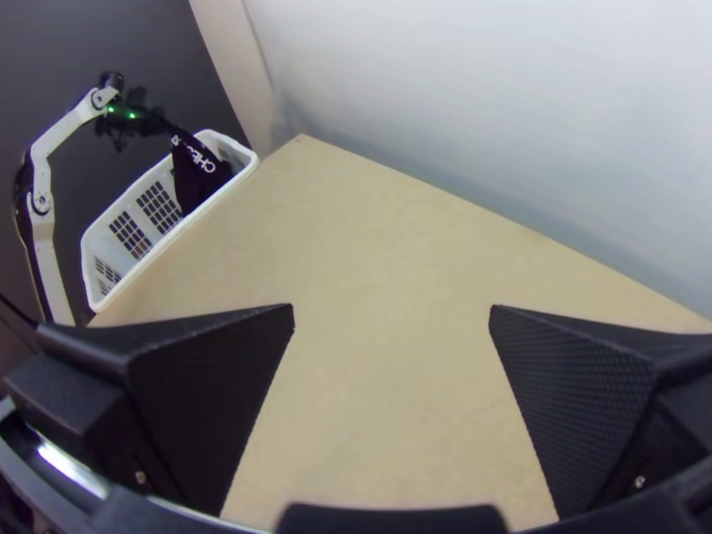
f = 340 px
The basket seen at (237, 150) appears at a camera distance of 0.813 metres.
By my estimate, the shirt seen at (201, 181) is 0.803 metres from the camera.
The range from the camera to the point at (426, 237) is 0.511 metres.
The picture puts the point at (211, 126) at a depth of 1.460 metres.
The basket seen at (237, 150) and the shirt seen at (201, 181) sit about 0.126 metres from each other.
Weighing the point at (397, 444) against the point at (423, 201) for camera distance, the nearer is the point at (397, 444).
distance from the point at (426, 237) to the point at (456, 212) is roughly 0.070 metres
